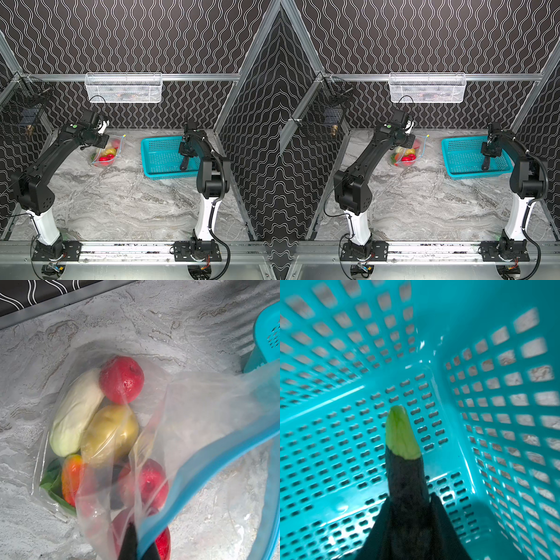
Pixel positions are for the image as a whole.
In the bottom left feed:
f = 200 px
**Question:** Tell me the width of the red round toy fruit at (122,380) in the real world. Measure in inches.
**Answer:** 2.4 in

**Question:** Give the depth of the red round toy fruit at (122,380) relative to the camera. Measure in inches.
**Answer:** 10.4 in

